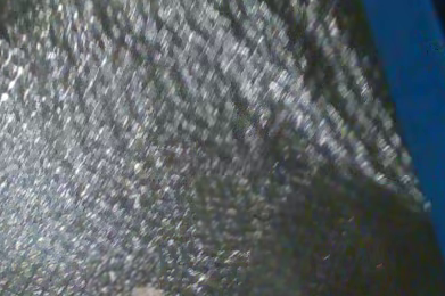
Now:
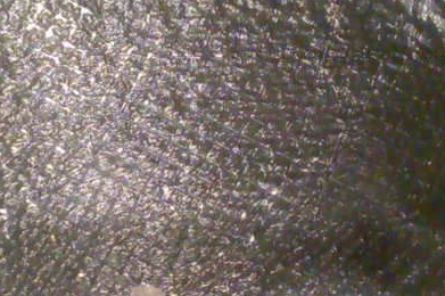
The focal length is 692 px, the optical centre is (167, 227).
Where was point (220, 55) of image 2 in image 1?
[159, 163]
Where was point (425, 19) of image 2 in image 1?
[322, 144]
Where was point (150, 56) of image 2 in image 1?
[102, 162]
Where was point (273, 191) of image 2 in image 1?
[201, 278]
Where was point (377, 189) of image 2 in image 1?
[284, 278]
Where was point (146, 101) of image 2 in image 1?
[98, 200]
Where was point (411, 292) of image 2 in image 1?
out of view
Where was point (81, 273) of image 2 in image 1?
out of view
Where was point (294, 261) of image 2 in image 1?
out of view
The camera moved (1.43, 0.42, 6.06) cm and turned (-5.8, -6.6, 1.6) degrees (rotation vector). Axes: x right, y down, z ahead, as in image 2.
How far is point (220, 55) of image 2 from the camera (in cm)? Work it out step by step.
Same point in image 1: (159, 163)
Lens distortion: small
With the camera's turn undone = (159, 163) rotated by (5.8, 6.6, -1.6) degrees = (237, 90)
Disparity in y = 90 − 55 = 35 px
Pixels from centre = 90 − 227 = -137 px
Depth = (focal length × move down − pixels from centre × move ahead) ÷ disparity = (692 × 0.42 − (-137) × 6.06) ÷ 35 = (290.64 − (-830.22)) ÷ 35 = 1120.86 ÷ 35 = 32.0 cm
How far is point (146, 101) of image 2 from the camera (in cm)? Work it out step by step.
Same point in image 1: (98, 200)
Lens distortion: small
With the camera's turn undone = (98, 200) rotated by (5.8, 6.6, -1.6) degrees = (176, 130)
Disparity in x = 176 − 146 = 30 px
Pixels from centre = 176 − 167 = 9 px
Depth = (focal length × move right − pixels from centre × move ahead) ÷ disparity = (692 × 1.43 − 9 × 6.06) ÷ 30 = (989.56 − 54.54) ÷ 30 = 935.02 ÷ 30 = 31.2 cm
